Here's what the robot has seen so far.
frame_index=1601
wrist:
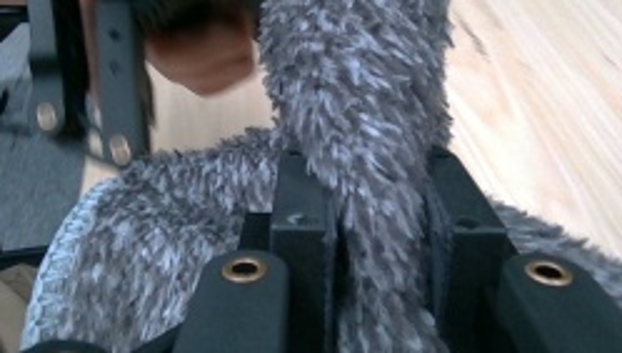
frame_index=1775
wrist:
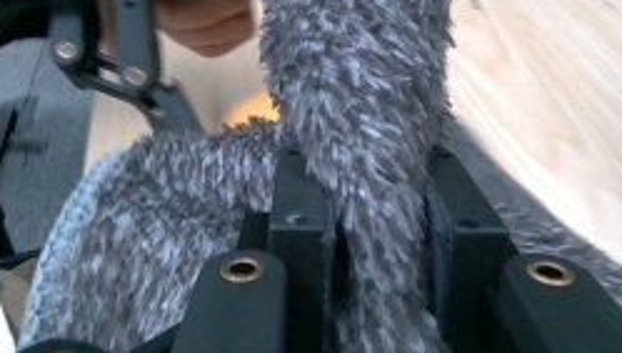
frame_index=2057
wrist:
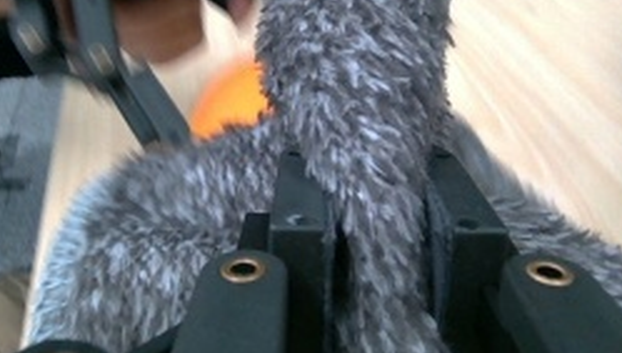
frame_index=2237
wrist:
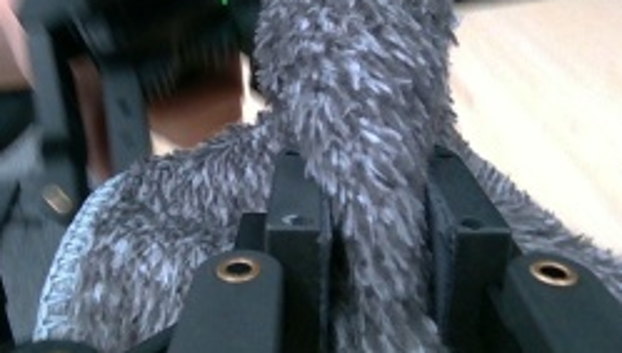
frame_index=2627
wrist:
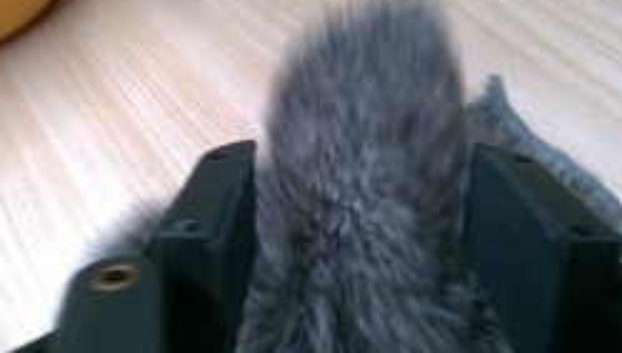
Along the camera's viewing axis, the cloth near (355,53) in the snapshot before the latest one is 8.5 cm out.
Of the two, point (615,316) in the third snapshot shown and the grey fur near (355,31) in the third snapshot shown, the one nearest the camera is point (615,316) in the third snapshot shown.
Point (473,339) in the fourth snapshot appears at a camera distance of 7.7 cm.
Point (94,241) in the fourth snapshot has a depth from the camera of 8.6 cm.
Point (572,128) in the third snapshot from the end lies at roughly 29.9 cm from the camera.
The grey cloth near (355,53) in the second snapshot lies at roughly 8.7 cm from the camera.
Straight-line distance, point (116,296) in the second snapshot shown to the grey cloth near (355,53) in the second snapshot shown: 5.2 cm.
